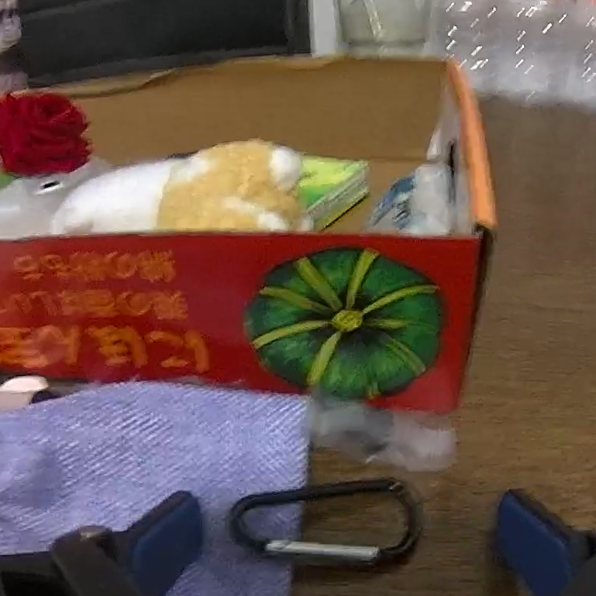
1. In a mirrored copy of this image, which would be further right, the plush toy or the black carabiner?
The plush toy
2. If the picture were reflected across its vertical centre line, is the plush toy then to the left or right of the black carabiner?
Right
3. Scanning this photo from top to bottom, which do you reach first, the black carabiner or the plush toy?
The plush toy
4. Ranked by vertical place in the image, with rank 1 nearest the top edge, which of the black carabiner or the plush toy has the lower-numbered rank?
The plush toy
